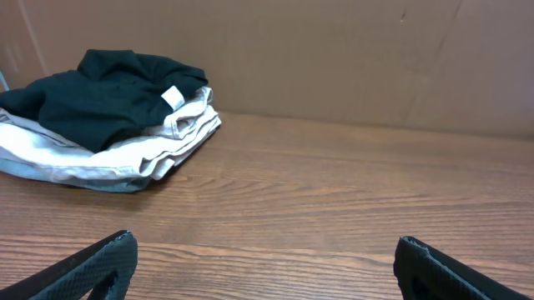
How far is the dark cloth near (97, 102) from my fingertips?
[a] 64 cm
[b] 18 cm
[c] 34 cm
c

